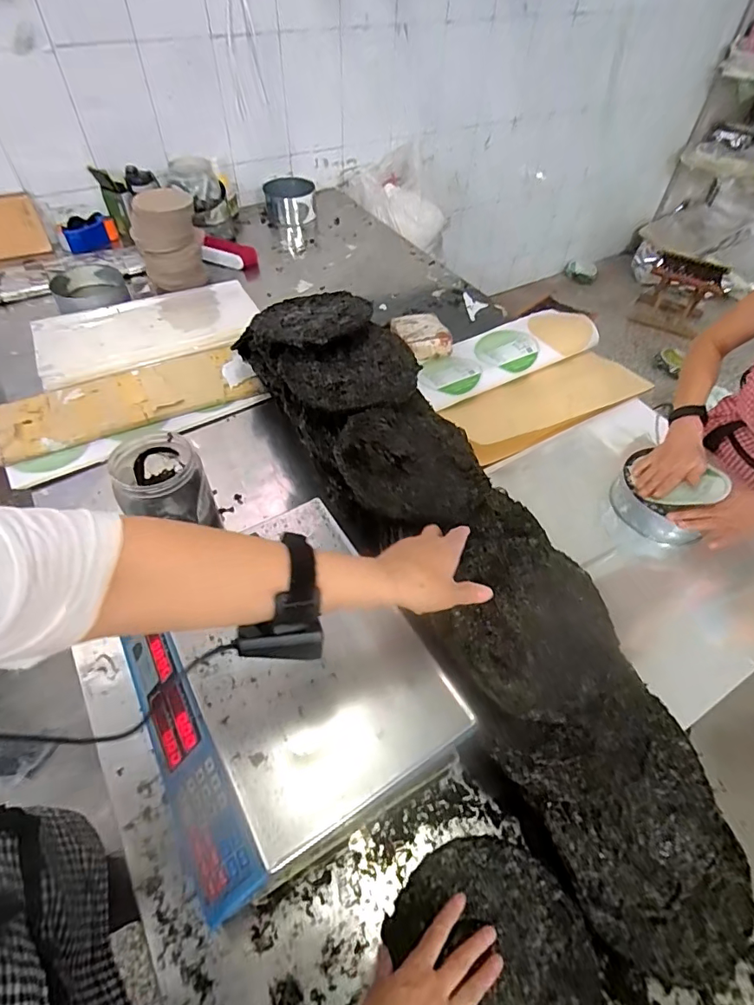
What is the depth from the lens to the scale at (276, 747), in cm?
53.5
